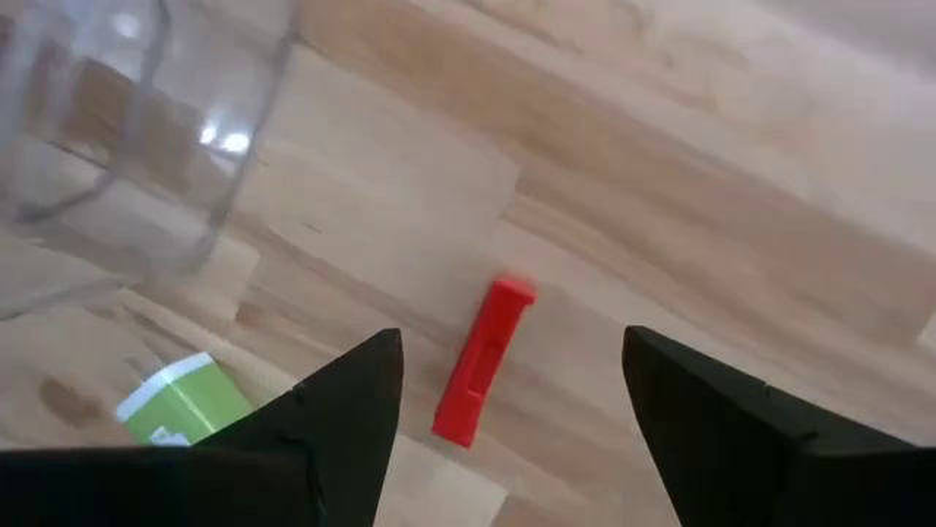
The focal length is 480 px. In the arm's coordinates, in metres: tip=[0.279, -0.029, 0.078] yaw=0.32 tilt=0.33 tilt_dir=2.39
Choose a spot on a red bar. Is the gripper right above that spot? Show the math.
Red bar: pixel (483, 360)
Going straight down, the gripper lands at: (538, 293)
Gap right in the picture ≈ -0.018 m
Gap up in the picture ≈ -0.019 m
Picture right, in the arm's axes = (cos(yaw), sin(yaw)) = (cos(0.32), sin(0.32)) = (0.949, 0.315)
Picture up, in the arm's axes = (-sin(yaw), cos(yaw)) = (-0.315, 0.949)
Move = gap right · picture right + gap up · picture up = -0.018 · (0.949, 0.315) + (-0.019) · (-0.315, 0.949) = (-0.011, -0.024) m
New position = tip + move = (0.279, -0.029) + (-0.011, -0.024) = (0.268, -0.053) m
Length of the move = √((-0.011)² + (-0.024)²) = 0.026 m
Lined up (within 0.02 m)? 0.026 ≥ 0.02, so no
